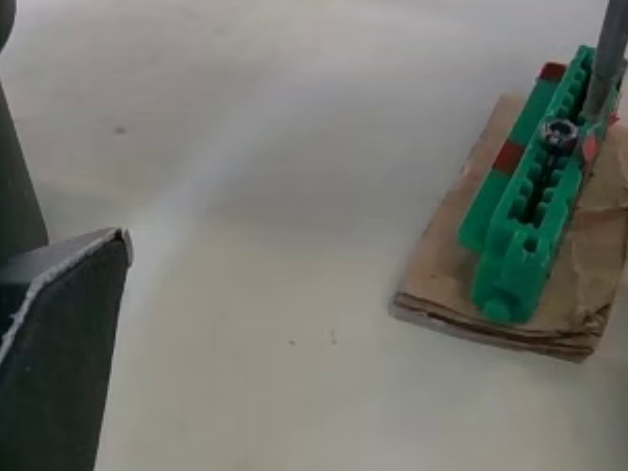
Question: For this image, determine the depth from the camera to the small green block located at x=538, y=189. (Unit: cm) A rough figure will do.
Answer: 11 cm

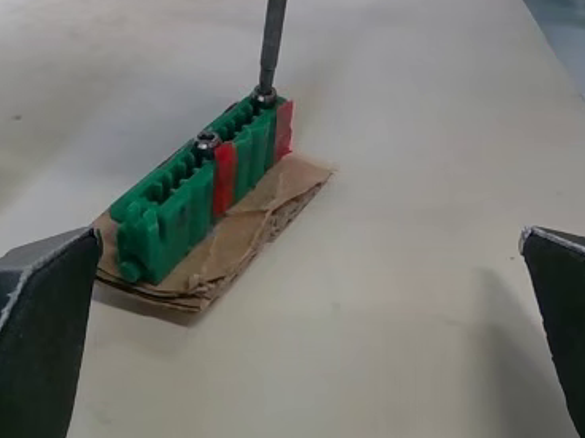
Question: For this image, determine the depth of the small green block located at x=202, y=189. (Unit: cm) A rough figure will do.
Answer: 11 cm

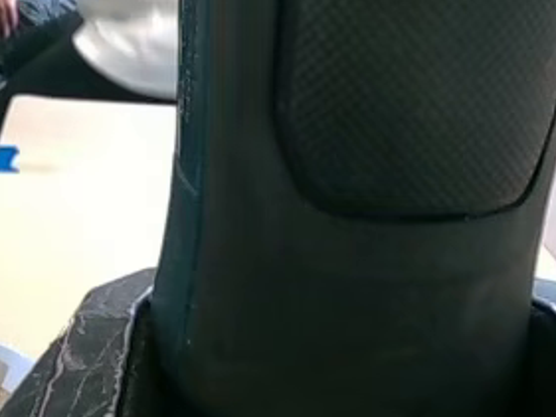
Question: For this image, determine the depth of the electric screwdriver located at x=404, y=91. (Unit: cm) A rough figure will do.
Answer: 6 cm

